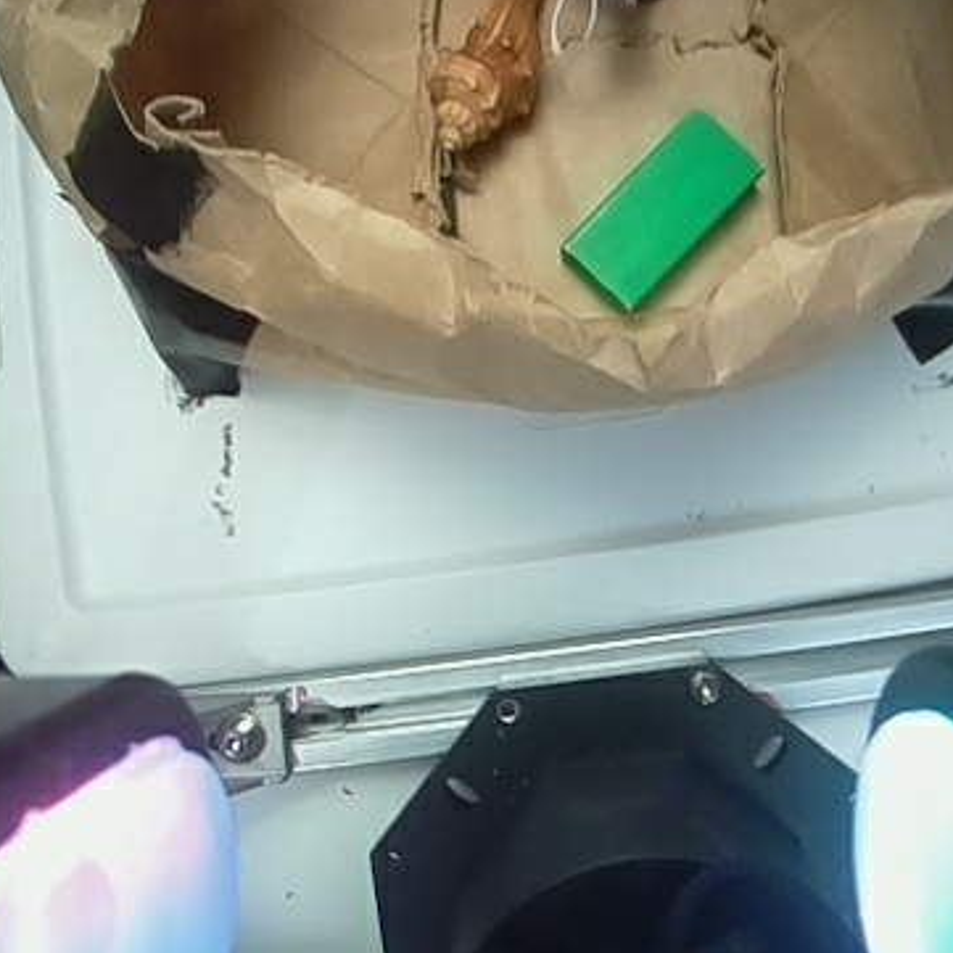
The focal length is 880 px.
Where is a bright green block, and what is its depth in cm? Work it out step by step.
Pixel: (695, 178)
Opposite edges: (595, 283), (733, 134)
Span in the image = √((733 − 595)² + (283 − 134)²) = 203 px
Actual span ≈ 6.3 cm
Distance = focal length × actual span / span in the image = 880 × 6.3 / 203 = 27.3 cm
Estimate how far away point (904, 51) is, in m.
0.28
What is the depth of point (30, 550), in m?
0.29
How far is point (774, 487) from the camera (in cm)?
27.7
